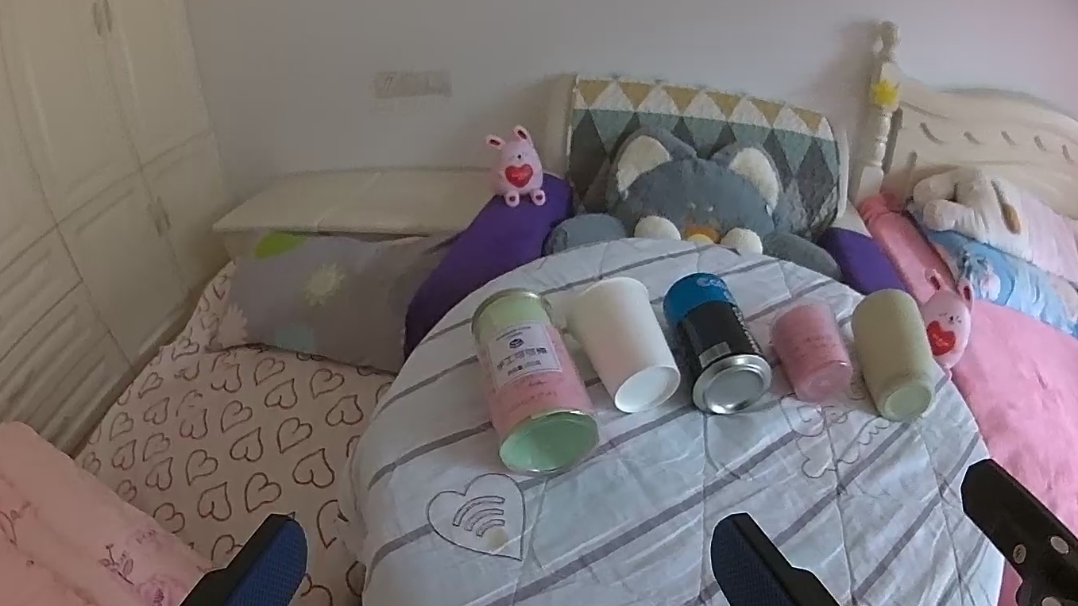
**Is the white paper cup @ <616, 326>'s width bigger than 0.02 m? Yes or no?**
Yes

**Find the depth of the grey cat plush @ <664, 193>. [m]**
0.905

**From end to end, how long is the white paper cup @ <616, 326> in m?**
0.101

